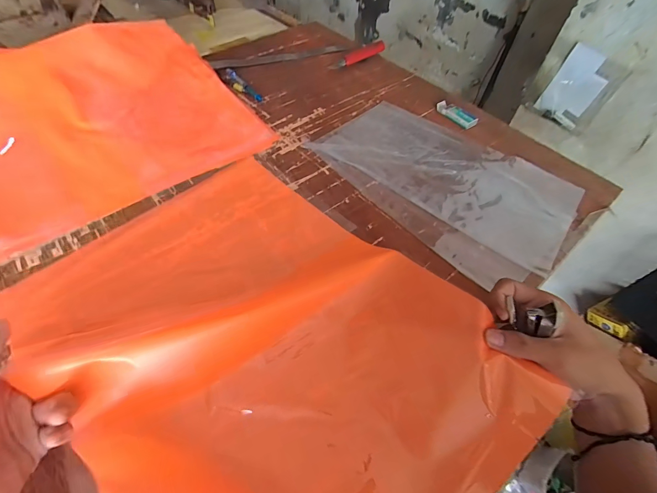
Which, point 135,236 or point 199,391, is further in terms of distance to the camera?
point 135,236

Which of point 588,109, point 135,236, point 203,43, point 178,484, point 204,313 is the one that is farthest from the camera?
point 203,43

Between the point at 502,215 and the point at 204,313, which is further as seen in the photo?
the point at 502,215

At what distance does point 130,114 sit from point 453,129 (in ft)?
1.869

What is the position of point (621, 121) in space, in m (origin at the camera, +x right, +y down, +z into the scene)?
(0.566, -0.241, 0.634)

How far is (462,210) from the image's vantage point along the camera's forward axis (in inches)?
18.87

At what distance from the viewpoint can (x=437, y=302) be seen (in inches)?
12.67

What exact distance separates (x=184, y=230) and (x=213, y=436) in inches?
10.03

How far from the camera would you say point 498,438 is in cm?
25.3

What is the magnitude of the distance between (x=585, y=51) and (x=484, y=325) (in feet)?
2.161

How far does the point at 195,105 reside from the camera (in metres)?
0.585

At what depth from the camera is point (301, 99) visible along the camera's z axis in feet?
2.054

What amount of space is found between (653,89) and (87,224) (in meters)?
0.914

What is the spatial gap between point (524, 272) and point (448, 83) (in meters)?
0.912

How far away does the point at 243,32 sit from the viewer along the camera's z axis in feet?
2.599

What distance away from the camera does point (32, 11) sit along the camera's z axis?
2.260 feet

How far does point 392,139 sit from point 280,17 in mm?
588

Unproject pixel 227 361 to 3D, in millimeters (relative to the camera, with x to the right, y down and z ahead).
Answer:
(-104, 119, 340)

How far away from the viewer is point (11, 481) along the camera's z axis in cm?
23.5

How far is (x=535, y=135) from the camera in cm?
73.1

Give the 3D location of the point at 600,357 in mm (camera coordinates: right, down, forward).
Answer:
(228, 93, 275)

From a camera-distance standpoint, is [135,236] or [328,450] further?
[135,236]

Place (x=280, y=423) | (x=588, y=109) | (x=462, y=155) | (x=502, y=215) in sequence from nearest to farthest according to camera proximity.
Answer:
1. (x=280, y=423)
2. (x=502, y=215)
3. (x=462, y=155)
4. (x=588, y=109)
